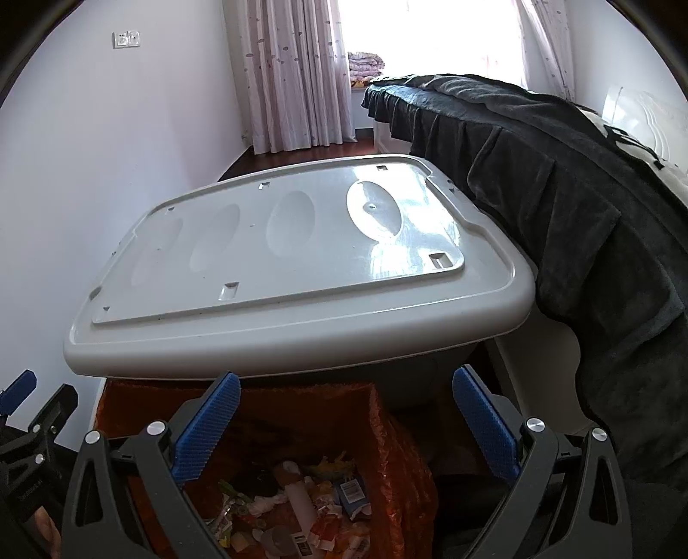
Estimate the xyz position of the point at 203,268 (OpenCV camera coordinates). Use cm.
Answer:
(-17.6, -3.8, 29.3)

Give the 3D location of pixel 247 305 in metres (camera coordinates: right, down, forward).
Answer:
(-0.094, 0.006, 0.240)

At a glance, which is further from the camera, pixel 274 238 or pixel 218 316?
pixel 274 238

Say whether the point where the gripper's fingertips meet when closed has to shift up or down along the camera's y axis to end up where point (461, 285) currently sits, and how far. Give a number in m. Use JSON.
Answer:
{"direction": "up", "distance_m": 0.049}

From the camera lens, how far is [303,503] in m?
0.341

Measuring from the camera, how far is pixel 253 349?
20.1 cm

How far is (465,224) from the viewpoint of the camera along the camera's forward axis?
0.303 m

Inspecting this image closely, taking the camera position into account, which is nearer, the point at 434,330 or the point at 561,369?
the point at 434,330

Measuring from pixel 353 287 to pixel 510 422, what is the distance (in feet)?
0.615

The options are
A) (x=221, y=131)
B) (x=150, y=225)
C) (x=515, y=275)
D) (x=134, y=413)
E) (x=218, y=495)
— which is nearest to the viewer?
(x=515, y=275)

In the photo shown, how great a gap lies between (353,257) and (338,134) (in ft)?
6.413

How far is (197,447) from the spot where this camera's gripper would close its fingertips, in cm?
8.1

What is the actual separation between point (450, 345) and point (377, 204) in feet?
0.762

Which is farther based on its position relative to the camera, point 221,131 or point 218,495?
point 221,131

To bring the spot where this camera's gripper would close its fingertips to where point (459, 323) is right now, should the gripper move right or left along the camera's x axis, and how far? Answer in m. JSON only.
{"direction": "right", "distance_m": 0.091}

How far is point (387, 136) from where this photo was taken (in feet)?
3.460

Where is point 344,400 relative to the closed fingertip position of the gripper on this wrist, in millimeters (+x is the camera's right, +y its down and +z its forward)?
(-2, 57, 101)

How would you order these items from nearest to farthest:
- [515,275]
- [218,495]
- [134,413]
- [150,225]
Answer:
[515,275], [134,413], [218,495], [150,225]

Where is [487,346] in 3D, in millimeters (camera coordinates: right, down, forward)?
(263, 88, 434)

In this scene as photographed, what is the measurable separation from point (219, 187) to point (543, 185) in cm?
57.5

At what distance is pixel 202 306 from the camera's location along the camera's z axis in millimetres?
244

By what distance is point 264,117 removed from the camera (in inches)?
63.30

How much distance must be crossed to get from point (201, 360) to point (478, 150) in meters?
0.479

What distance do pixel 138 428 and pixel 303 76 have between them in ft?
6.988

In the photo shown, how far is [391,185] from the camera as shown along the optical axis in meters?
0.396

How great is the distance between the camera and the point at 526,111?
226 millimetres

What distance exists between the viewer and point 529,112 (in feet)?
0.726
